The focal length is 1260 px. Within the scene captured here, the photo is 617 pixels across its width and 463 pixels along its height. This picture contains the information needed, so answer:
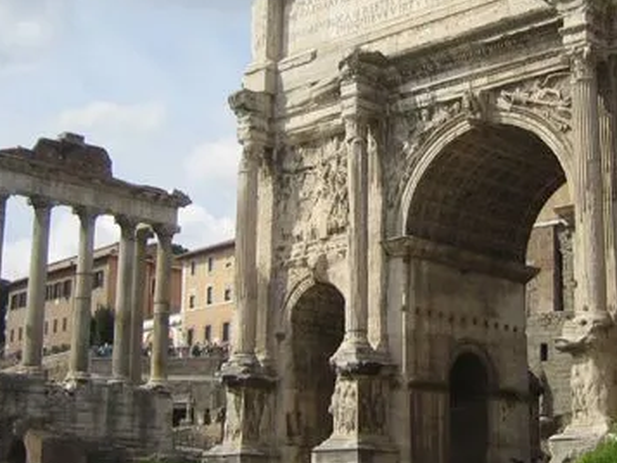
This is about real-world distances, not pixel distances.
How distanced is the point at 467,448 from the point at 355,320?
391 cm

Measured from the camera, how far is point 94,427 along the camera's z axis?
4624 cm

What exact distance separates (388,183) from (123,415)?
2423 cm

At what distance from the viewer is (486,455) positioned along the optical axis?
2593 cm

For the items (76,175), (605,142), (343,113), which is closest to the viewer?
(605,142)

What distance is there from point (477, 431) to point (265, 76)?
9.21 m

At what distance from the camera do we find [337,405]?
79.9ft

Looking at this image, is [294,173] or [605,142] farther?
[294,173]

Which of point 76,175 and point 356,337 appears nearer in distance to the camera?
point 356,337

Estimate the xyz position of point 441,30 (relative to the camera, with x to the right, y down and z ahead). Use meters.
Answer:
(2.69, -4.08, 25.28)

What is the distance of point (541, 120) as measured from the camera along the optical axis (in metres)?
23.1

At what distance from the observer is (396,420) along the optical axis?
24397 millimetres

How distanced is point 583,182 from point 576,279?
1.69m

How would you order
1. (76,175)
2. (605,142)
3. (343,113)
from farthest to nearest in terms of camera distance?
(76,175)
(343,113)
(605,142)

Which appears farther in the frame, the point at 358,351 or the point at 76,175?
the point at 76,175

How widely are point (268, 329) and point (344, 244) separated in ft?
8.71

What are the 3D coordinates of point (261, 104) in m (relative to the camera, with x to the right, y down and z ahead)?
(-1.04, -2.85, 28.20)

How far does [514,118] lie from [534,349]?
85.1 ft

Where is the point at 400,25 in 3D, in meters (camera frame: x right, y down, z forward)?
(1.92, -4.33, 26.20)

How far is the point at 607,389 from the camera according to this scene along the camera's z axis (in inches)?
806

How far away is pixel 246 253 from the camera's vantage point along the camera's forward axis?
2766 centimetres

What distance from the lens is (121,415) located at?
47003 mm

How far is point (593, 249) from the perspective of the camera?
21.3m
